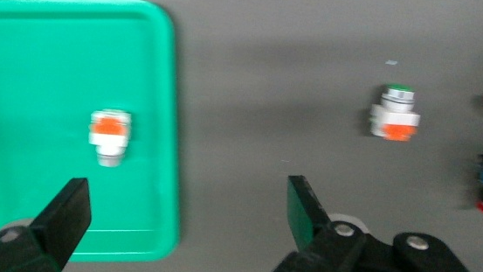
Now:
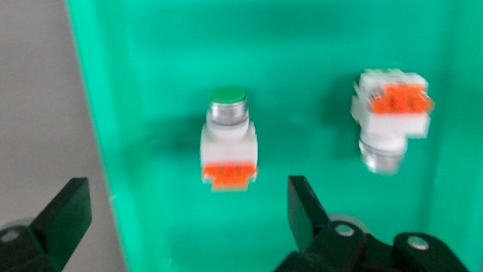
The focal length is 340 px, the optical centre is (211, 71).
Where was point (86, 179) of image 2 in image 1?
on the gripper
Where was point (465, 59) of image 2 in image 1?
[156, 106]
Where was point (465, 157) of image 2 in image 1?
[160, 162]
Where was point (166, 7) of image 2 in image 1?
out of view
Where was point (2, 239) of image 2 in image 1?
on the gripper
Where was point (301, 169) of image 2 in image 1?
[78, 165]
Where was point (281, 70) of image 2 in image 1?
[60, 105]
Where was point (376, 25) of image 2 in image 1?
[109, 85]
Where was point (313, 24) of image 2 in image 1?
[75, 81]
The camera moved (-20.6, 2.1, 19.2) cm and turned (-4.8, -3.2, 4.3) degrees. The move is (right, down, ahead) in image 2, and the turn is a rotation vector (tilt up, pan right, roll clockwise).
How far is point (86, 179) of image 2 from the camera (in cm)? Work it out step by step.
In image 1: it moves with the camera, so can't triangulate
Estimated depth ≈ 14.7 cm
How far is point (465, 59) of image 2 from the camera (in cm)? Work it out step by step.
In image 1: (156, 106)
Lens distortion: small
Corrected for the turn = (156, 106) rotated by (4.8, 3.2, -4.3) degrees = (177, 81)
Shift in x = 177 - 465 = -288 px
Pixels from centre = 177 - 211 = -34 px
Depth = (focal length · move right - pixels from centre · move ahead) / shift = (340 · (-20.6) - (-34) · 19.2) / (-288) = (-7004 - (-652.8)) / (-288) = -6351.2 / (-288) = 22.1 cm
